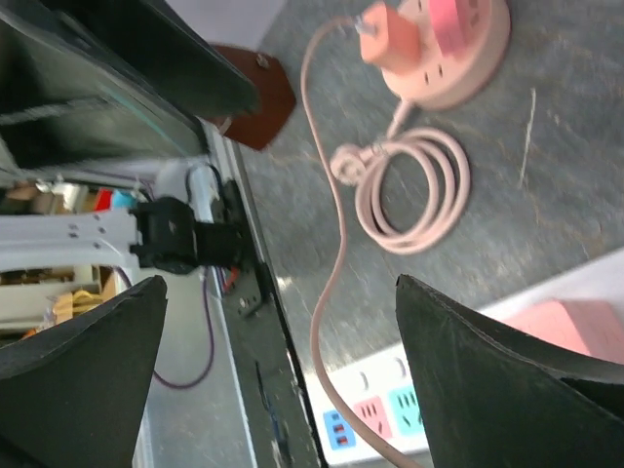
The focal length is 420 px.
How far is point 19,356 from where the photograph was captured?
7.5 centimetres

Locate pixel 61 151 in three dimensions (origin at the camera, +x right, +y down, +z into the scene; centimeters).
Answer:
(-10.3, -3.4, 16.5)

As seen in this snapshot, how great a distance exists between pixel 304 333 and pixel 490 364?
40.0 centimetres

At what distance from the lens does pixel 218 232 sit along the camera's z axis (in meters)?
0.546

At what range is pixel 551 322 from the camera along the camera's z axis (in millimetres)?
205

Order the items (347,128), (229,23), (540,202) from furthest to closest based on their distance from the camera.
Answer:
1. (229,23)
2. (347,128)
3. (540,202)

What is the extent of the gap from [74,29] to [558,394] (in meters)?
0.168

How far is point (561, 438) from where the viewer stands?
63 mm

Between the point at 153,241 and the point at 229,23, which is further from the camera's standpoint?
the point at 229,23

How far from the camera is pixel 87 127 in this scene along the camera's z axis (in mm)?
155

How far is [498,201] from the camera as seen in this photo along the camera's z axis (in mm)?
321

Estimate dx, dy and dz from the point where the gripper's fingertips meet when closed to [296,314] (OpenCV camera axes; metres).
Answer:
(-0.007, 0.075, 0.337)

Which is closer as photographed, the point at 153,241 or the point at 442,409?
the point at 442,409

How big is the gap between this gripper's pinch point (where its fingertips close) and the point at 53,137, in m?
0.110

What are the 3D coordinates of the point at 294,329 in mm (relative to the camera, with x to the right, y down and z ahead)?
(-20, 110, 485)

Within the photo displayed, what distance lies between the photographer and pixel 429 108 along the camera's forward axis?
1.201 ft

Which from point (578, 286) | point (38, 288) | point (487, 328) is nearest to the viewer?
point (487, 328)

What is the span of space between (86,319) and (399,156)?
1.107 feet

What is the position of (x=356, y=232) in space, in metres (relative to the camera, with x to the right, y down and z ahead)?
(0.043, -0.001, 0.426)

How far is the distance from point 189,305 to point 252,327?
197mm

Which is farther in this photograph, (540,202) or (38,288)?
(38,288)

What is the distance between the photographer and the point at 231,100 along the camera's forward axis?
17.9 cm

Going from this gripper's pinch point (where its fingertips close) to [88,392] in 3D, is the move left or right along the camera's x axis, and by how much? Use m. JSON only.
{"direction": "left", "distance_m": 0.037}

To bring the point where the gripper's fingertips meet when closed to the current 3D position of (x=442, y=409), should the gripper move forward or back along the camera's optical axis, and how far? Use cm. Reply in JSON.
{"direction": "back", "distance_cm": 4.1}

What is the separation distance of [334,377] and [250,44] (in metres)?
0.487

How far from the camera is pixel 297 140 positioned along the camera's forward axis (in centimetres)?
51.1

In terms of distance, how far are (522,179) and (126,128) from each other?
26.9 cm
